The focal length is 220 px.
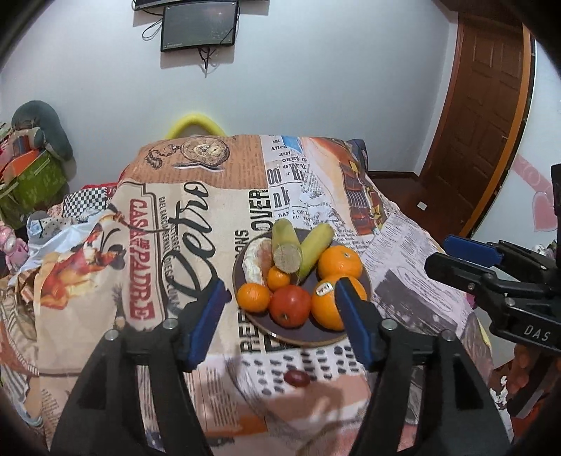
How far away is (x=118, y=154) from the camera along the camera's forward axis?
3.324ft

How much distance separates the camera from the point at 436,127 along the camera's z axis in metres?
1.526

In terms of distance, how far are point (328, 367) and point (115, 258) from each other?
1.076 feet

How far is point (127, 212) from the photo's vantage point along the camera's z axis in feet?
1.063

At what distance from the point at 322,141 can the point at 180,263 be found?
1.722ft

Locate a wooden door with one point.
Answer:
(491, 98)

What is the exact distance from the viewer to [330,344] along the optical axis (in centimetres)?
22.9

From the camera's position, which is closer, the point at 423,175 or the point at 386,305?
the point at 386,305

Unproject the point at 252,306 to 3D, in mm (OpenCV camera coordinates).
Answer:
(-30, 86, 218)

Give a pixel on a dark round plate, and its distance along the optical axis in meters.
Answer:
[311, 340], 0.217 meters

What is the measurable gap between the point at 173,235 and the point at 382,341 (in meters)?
0.332

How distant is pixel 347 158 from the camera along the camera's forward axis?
592 mm

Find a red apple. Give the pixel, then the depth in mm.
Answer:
(290, 305), 218 mm

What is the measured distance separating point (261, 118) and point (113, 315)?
4.219 ft

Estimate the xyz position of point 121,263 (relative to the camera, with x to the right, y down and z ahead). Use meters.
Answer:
(-0.235, 0.055, 0.252)

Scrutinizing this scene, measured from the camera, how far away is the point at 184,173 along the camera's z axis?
43.2cm

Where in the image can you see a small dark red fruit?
(296,378)

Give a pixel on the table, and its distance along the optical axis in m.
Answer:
(196, 218), 0.356 m

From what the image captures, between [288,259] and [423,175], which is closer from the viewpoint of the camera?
[288,259]

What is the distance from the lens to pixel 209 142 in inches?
21.07

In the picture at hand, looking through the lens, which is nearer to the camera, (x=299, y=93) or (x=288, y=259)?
(x=288, y=259)

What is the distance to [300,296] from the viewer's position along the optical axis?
22.5cm
